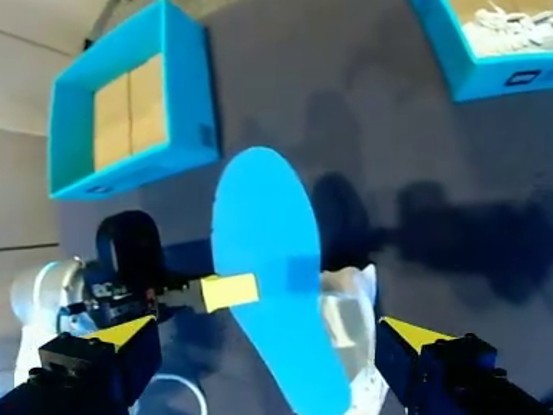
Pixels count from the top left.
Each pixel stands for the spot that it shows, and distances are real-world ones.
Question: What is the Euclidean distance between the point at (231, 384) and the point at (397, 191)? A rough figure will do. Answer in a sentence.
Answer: The point at (397, 191) lies at a distance from the point at (231, 384) of about 47 centimetres.

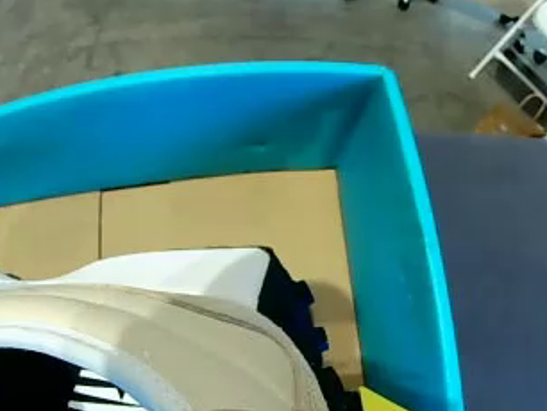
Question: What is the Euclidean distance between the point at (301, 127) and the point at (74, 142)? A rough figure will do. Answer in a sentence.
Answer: The point at (74, 142) lies at a distance from the point at (301, 127) of about 16 centimetres.

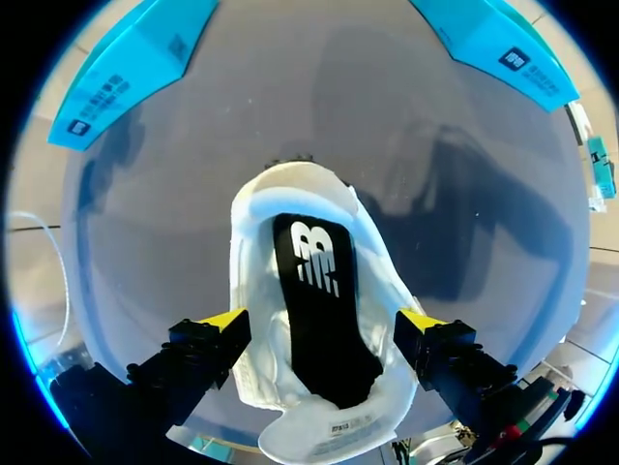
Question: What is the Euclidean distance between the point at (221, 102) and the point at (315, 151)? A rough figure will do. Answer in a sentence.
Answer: The point at (315, 151) lies at a distance from the point at (221, 102) of about 13 centimetres.

